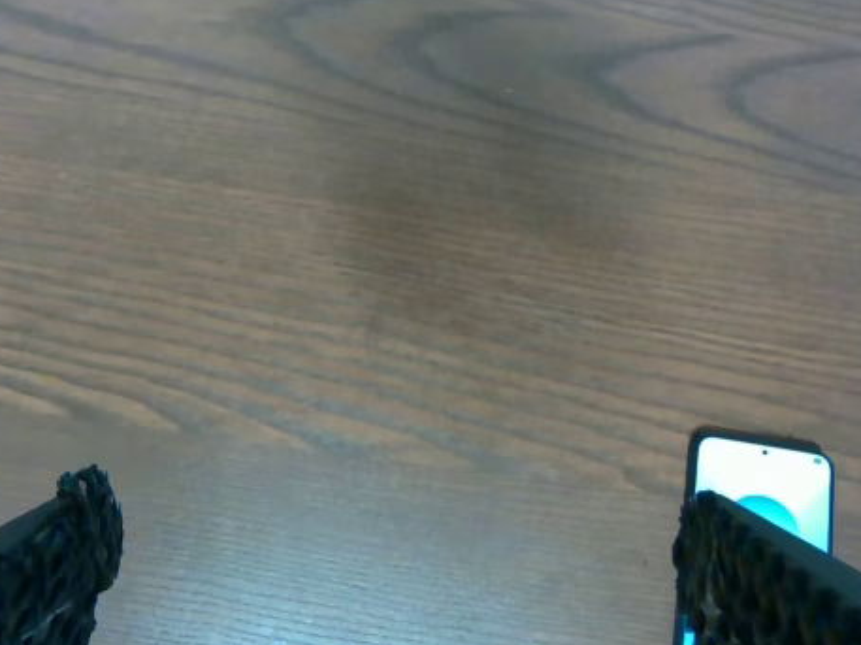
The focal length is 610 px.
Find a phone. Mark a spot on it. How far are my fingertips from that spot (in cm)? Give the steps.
Where the fingertips would meet: at (391, 531), depth ≈ 9.5 cm
Phone: at (763, 470), depth ≈ 32.3 cm
Forward = object depth - fingertip depth = 32.3 - 9.5 = 22.8 cm
Right of the fingertips ≈ 19.6 cm
Down from the fingertips ≈ 4.9 cm
Distance = √(forward² + right² + down²) = √(22.8² + 19.6² + 4.9²) = 30.5 cm
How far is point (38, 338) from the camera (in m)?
0.338
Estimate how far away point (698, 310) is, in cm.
35.0
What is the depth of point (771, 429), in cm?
33.7
